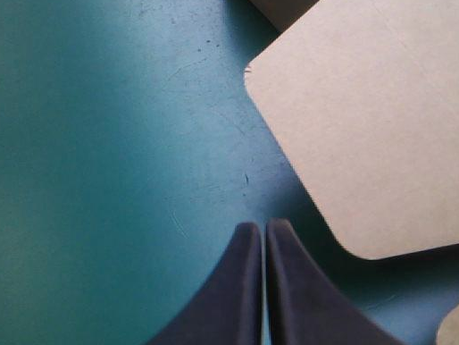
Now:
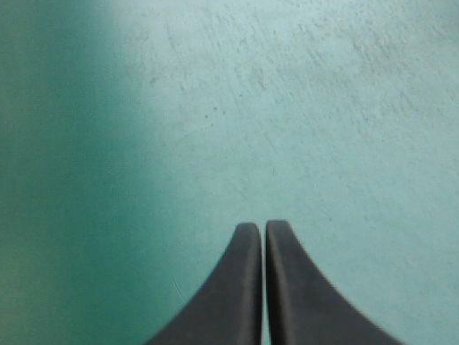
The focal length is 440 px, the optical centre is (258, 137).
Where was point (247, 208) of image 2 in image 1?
[245, 143]
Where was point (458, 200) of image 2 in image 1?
out of view
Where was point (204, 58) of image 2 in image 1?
out of view
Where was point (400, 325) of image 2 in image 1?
hidden
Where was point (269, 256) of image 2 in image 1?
on the gripper
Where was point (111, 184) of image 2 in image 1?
[104, 122]
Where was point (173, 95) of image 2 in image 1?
[164, 28]
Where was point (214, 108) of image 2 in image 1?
[207, 41]
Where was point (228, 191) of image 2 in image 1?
[224, 126]
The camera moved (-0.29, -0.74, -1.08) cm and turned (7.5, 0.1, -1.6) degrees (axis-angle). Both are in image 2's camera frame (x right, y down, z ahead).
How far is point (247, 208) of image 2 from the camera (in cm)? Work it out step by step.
Same point in image 1: (245, 143)
Lens distortion: small
Without the rotation = (245, 143) rotated by (-7.5, -0.1, 1.6) degrees = (243, 201)
Parallax in y = 201 - 208 = -7 px, too small to triangulate
Estimated depth ~ 32.9 cm
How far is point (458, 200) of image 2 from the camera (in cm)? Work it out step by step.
Same point in image 1: out of view, so can't triangulate
Estimated depth ~ 33.6 cm
